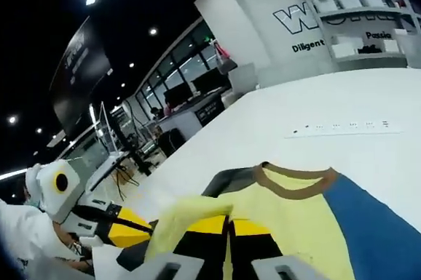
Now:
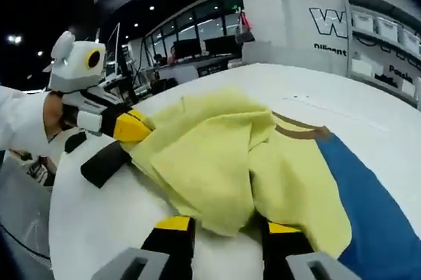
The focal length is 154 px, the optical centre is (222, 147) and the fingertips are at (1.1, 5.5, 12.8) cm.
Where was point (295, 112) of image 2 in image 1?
[298, 157]
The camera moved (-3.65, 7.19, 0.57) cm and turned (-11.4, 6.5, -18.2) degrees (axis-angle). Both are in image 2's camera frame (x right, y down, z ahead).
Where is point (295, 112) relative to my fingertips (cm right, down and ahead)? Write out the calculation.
Same point in image 1: (298, 157)
Lens distortion: too large to triangulate
Depth by eye: about 27.0 cm
Right of the camera: about 14.1 cm
Down from the camera: about -6.8 cm
Offset = (right, down, depth) - fingertips = (14.1, -6.8, 27.0) - (1.1, 5.5, 12.8) = (13.0, -12.3, 14.2) cm
Between the fingers? no
